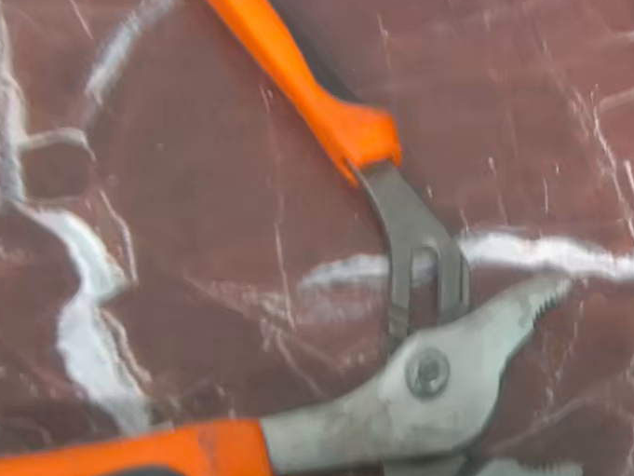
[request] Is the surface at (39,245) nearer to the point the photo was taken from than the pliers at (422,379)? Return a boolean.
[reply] false
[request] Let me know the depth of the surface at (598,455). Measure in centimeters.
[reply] 15.6 cm
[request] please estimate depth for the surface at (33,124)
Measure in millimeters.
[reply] 213 mm
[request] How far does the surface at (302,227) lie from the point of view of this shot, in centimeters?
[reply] 19.1 cm
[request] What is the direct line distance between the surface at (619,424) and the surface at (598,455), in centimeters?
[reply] 1.0 cm
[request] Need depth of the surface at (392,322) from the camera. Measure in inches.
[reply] 6.8 in
